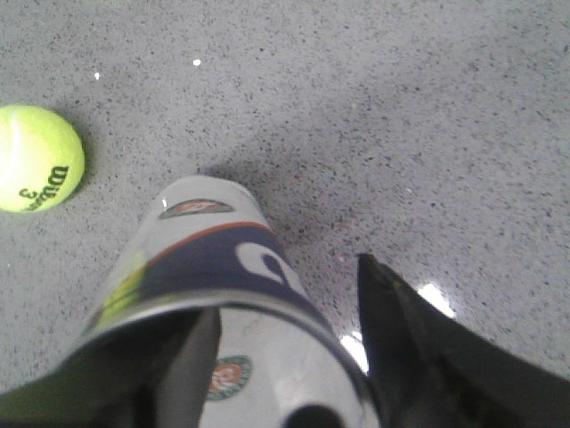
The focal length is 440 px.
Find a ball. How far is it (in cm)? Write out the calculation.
Position in the image: (42, 158)
Opposite edges: (42, 108), (42, 209)
Size in the image = 209 - 108 = 101 px
Real size ≈ 6.3 cm
Distance = focal length * real size / size in the image = 440 * 6.3 / 101 = 27.4 cm
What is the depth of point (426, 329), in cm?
8.4
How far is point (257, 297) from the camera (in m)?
0.109
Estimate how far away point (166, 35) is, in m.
0.328
